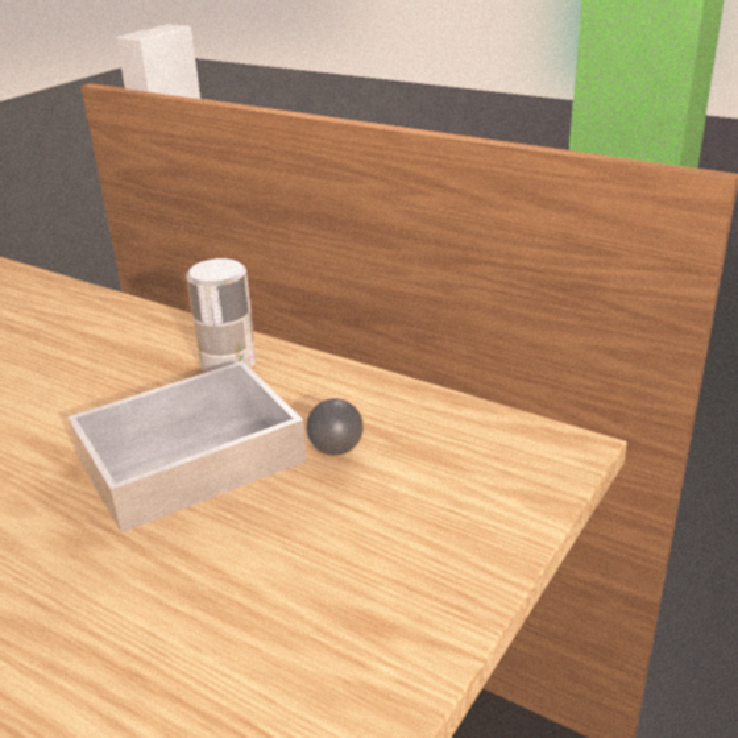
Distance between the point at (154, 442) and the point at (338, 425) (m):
0.20 metres
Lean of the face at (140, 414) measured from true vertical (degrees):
0°
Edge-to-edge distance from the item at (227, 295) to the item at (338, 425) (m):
0.16 metres
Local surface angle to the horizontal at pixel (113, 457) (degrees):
0°
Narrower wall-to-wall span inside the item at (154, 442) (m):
0.12 metres
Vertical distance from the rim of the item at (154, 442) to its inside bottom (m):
0.04 metres
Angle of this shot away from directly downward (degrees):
59°
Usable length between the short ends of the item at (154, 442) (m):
0.18 metres
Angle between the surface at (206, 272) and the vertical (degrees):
90°
